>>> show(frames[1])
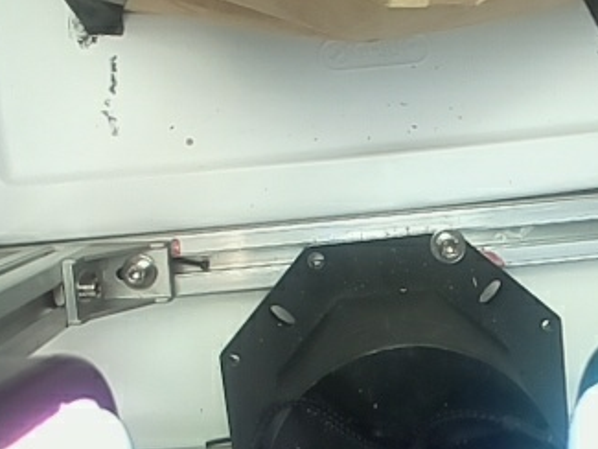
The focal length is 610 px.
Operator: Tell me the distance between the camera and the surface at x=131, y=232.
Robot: 0.298m
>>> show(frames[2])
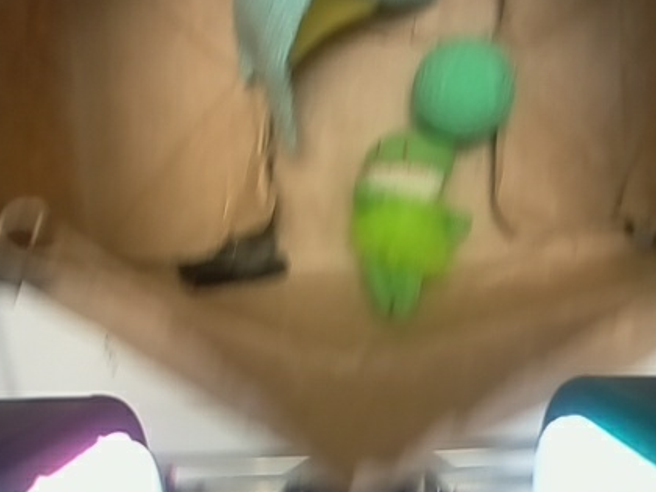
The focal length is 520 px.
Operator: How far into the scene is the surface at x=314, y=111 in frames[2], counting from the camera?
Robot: 0.262m
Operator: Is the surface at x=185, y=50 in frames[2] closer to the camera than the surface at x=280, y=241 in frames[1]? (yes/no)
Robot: yes
